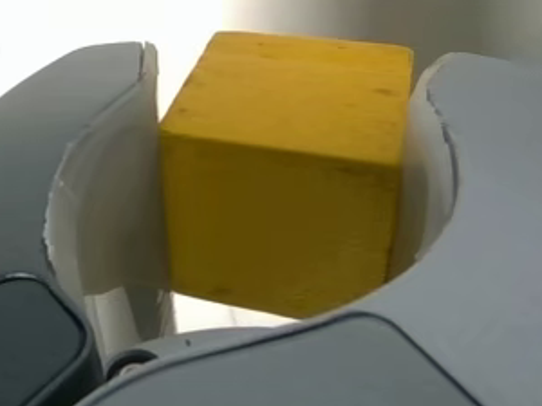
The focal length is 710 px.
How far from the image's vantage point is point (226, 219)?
11.7 centimetres

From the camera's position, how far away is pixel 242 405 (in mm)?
59

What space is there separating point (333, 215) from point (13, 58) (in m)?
0.190

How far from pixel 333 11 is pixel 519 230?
6.57 inches

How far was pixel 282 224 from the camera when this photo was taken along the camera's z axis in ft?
0.380

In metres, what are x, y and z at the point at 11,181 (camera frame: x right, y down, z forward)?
(-0.031, -0.002, 0.082)

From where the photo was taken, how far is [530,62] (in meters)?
0.228

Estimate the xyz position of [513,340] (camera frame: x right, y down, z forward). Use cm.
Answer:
(2.0, 1.1, 6.4)

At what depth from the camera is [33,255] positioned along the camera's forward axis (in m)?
0.074

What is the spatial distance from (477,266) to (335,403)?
20 millimetres

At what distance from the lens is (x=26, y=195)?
81 millimetres

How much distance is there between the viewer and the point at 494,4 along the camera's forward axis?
21.8 centimetres

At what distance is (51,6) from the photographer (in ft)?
0.794

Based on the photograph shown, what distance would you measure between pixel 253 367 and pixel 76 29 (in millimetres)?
211

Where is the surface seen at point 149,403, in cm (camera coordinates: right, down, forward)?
(-1.0, 1.6, 5.9)

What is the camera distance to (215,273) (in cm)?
12.5

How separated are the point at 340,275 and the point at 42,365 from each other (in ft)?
0.208

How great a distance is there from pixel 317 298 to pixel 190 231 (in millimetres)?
24
